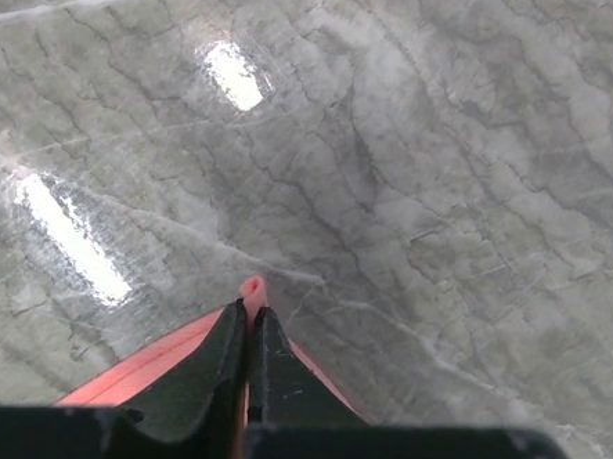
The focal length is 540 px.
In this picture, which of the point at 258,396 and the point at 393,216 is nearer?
the point at 258,396

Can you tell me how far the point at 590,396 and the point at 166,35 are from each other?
0.158 metres

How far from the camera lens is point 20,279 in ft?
0.484

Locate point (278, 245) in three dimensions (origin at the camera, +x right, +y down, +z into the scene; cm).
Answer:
(-0.8, 0.5, 15.0)

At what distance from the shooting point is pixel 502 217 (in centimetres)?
15.3

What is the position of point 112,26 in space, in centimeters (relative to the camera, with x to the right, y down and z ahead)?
(-5.0, -5.2, 13.9)

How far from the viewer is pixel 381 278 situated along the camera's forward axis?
0.153 metres

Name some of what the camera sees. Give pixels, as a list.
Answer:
- pink cloth (168, 360)

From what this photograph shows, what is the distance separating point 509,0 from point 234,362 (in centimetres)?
11.5

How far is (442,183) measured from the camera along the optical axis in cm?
15.0

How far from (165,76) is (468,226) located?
91mm

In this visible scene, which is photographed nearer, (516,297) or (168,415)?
(168,415)

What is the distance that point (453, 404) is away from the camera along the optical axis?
0.161m

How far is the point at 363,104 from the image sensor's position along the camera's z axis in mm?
146

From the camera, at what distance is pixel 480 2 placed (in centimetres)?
14.3

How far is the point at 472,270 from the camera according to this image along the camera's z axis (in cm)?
15.4
